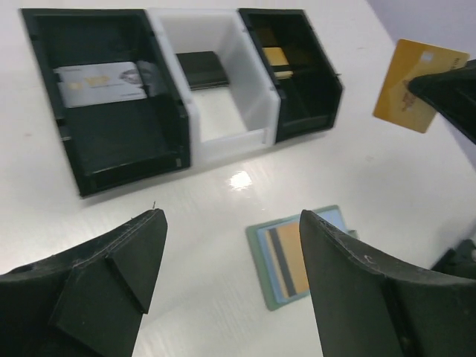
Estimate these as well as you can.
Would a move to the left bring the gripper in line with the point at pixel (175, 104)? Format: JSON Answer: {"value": true}
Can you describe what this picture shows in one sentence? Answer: Dark gripper fingers reach over a pale table with black and white bins at the back, a flat item with a tan middle and greenish-grey border lying on the surface, and a tan piece held up at the right.
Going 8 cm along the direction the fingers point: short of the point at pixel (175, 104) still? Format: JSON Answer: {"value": true}
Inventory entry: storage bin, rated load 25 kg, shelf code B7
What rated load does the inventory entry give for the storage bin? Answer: The rated load is 25 kg.
